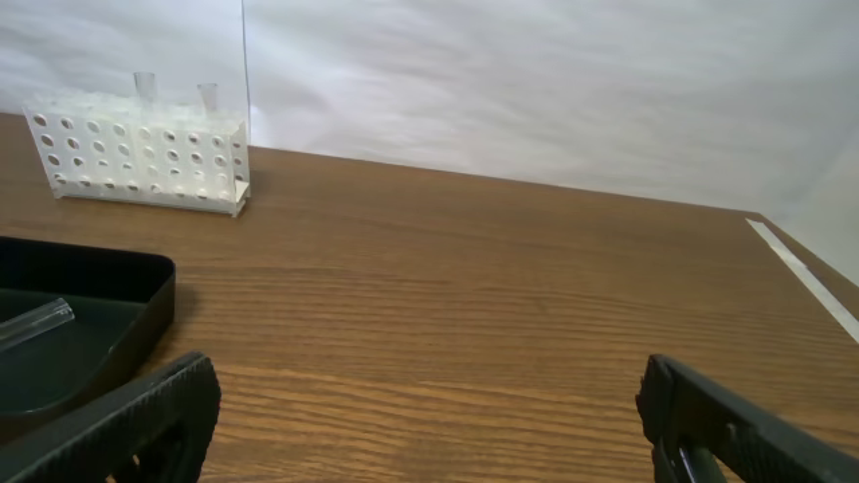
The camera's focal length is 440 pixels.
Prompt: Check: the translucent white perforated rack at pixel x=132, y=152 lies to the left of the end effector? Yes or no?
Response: Yes.

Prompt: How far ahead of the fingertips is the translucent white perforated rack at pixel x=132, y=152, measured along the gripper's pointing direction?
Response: 12.0 in.

